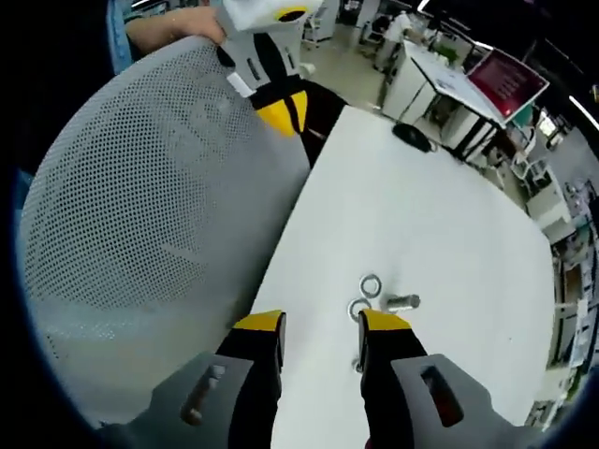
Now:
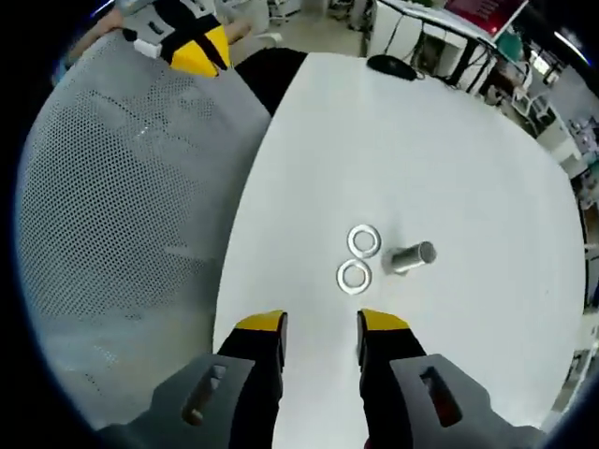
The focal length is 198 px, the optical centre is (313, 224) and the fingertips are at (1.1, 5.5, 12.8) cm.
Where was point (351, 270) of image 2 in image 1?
[357, 305]
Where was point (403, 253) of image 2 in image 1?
[397, 299]
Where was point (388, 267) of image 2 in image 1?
[384, 306]
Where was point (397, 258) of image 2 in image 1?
[391, 302]
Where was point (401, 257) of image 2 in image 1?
[394, 302]
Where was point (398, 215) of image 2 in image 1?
[396, 270]
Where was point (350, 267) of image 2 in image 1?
[357, 303]
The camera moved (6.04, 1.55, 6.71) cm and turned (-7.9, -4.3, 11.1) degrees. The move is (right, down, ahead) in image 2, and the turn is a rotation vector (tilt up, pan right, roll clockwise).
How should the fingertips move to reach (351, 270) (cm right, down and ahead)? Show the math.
Same point in image 1: (357, 305)
Lens distortion: too large to triangulate
Depth by eye ~ 19.5 cm
Right of the camera ~ 3.9 cm
Down from the camera ~ 4.7 cm
Offset = (right, down, depth) - fingertips = (3.9, 4.7, 19.5) - (1.1, 5.5, 12.8) = (2.8, -0.8, 6.7) cm
Between the fingers? no
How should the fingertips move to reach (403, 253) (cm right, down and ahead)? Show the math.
Same point in image 1: (397, 299)
Lens distortion: too large to triangulate
Depth by eye ~ 15.7 cm
Right of the camera ~ 7.8 cm
Down from the camera ~ 2.4 cm
Offset = (right, down, depth) - fingertips = (7.8, 2.4, 15.7) - (1.1, 5.5, 12.8) = (6.7, -3.1, 2.9) cm
Between the fingers? no
